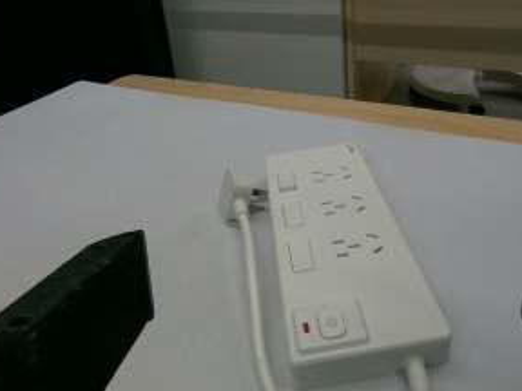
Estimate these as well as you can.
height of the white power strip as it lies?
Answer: 1 inch.
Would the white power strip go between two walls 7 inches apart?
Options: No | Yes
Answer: Yes
